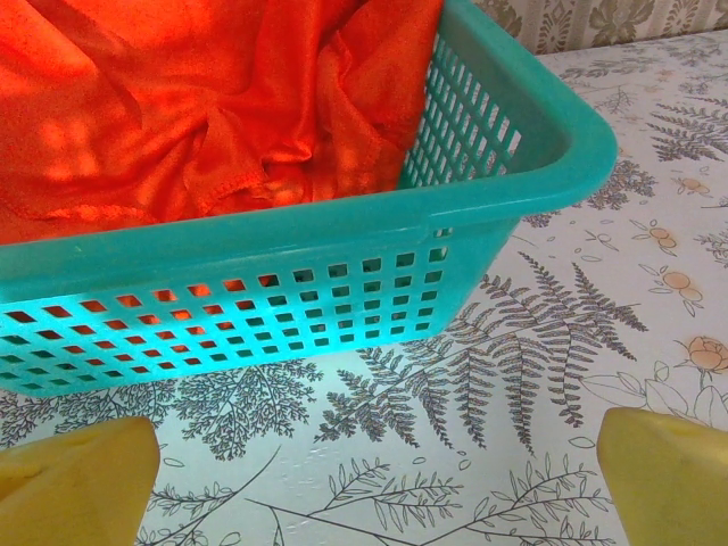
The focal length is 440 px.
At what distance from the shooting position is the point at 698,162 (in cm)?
29.5

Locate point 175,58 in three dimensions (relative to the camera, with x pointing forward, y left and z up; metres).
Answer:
(0.281, 0.123, 0.138)

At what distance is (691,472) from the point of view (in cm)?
6.7

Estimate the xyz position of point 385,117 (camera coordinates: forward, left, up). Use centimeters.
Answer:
(23.1, -0.9, 8.1)

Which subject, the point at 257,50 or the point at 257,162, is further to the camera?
the point at 257,50

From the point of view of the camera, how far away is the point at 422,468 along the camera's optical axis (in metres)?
0.165

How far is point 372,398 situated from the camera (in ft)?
0.612

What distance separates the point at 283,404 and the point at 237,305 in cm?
6.1

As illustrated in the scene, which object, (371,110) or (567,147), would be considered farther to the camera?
(371,110)

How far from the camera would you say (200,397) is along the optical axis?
0.191 metres

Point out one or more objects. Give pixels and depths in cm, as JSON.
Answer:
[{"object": "basket", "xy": [341, 307], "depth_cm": 16.2}]

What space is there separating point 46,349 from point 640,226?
28.9 centimetres

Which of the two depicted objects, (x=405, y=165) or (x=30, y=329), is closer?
(x=30, y=329)

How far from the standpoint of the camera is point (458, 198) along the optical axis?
0.107 meters

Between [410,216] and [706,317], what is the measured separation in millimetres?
184

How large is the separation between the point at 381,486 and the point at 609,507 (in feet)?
0.260

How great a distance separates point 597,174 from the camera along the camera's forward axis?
0.113 meters

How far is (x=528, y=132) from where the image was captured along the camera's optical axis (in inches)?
5.77
